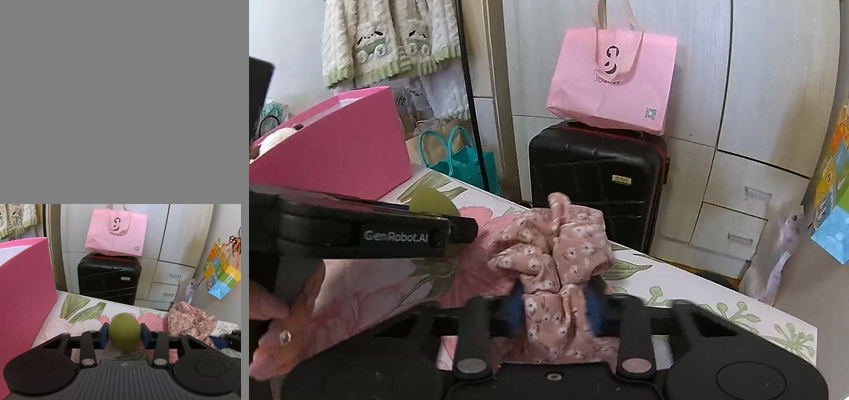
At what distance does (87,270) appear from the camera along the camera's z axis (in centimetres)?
63.9

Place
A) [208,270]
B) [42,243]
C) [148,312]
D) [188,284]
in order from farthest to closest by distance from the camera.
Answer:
[188,284] > [208,270] > [148,312] > [42,243]

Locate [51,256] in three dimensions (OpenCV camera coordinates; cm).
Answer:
(-60.8, -39.8, 91.5)

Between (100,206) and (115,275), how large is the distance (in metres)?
0.452

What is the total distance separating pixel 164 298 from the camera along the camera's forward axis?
41.41 inches

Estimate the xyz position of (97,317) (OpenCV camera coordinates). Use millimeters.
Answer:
(-35, 24, 184)

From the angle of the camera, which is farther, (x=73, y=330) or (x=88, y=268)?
(x=88, y=268)

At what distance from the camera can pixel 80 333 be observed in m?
0.160

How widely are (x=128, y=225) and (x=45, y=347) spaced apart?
0.679 metres

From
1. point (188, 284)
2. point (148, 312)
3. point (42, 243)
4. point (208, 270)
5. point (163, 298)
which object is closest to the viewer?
point (42, 243)

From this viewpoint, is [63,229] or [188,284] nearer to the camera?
[63,229]

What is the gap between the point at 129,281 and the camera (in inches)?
26.07

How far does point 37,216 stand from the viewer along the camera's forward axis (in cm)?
63.5

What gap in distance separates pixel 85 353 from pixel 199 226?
3.164 ft

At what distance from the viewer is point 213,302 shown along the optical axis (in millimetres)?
610

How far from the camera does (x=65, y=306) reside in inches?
7.55

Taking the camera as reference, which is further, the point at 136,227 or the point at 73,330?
the point at 136,227

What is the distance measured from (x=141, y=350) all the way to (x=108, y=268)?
1.771ft

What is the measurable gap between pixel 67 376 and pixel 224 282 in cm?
65.6

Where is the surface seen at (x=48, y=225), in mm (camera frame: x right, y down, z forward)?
(-587, -610, 727)

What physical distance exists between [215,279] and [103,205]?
753mm

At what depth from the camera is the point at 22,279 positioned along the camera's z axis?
0.103 m

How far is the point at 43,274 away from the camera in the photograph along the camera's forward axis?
5.70 inches
